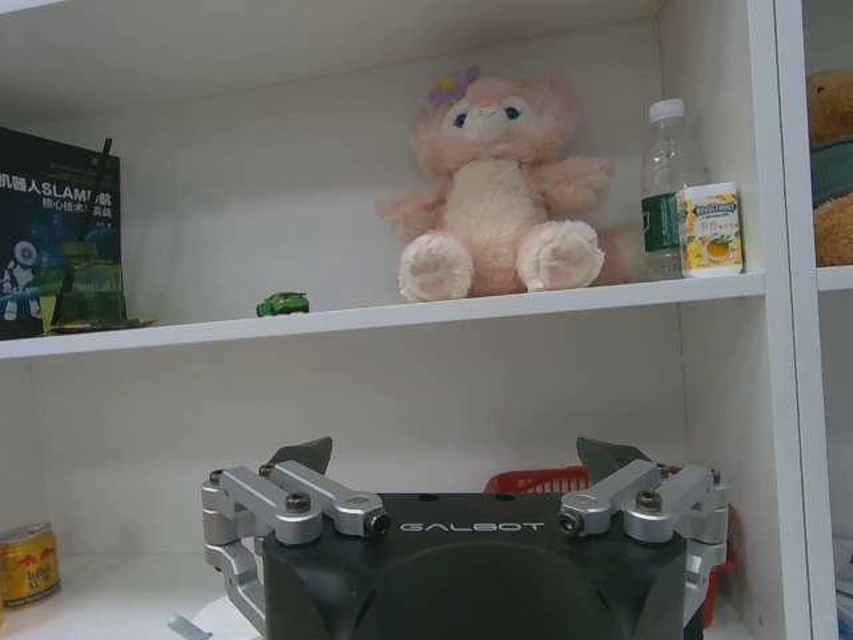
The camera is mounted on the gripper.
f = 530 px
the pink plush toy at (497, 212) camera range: 53.9 centimetres
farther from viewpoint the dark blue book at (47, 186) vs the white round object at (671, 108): the dark blue book
